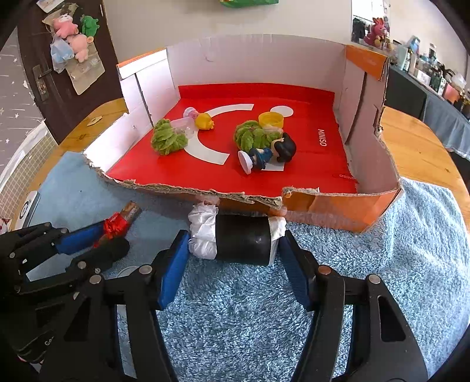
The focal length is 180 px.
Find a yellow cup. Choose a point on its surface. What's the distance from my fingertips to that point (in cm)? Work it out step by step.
Where the fingertips would meet: pixel (235, 237), depth ≈ 12.9 cm
Yellow cup: pixel (273, 118), depth ≈ 20.3 cm
Forward = object depth - fingertip depth = 20.3 - 12.9 = 7.4 cm
Right of the fingertips ≈ 4.6 cm
Down from the fingertips ≈ -11.9 cm
Distance = √(forward² + right² + down²) = √(7.4² + 4.6² + (-11.9)²) = 14.7 cm
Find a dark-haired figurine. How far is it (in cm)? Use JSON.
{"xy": [283, 149], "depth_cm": 14.7}
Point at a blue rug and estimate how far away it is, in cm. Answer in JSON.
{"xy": [235, 323], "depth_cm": 8.9}
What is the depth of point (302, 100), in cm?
23.6
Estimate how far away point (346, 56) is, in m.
0.153
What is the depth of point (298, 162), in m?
0.160
